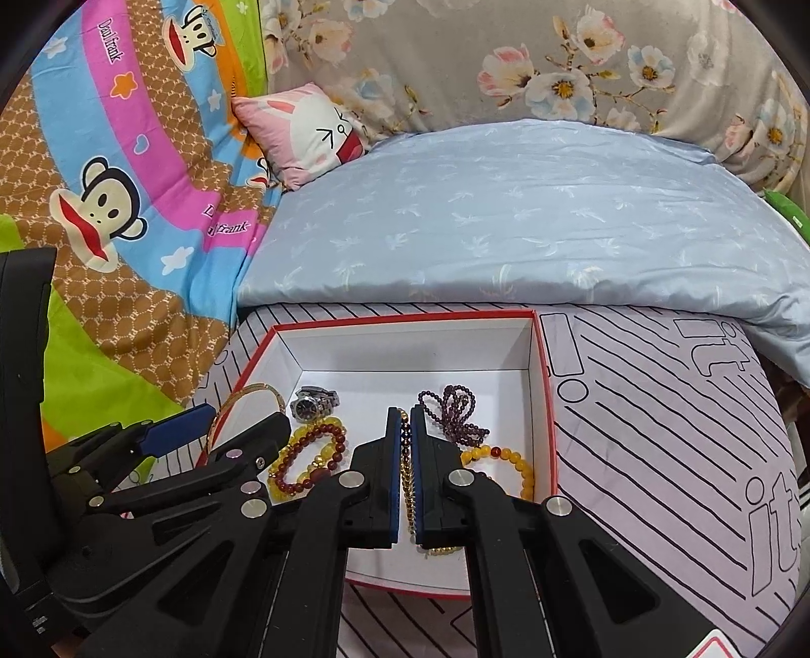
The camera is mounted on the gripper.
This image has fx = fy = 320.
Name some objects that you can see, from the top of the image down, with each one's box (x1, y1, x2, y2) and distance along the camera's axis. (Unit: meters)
pink rabbit pillow: [232, 83, 364, 190], 0.705 m
light blue blanket: [238, 119, 810, 385], 0.387 m
white box: [217, 309, 557, 597], 0.285 m
dark red bead necklace: [418, 385, 490, 447], 0.238 m
silver wristwatch: [290, 386, 340, 424], 0.260 m
red bead bracelet: [268, 417, 346, 498], 0.224 m
yellow bead bracelet: [461, 445, 534, 501], 0.192 m

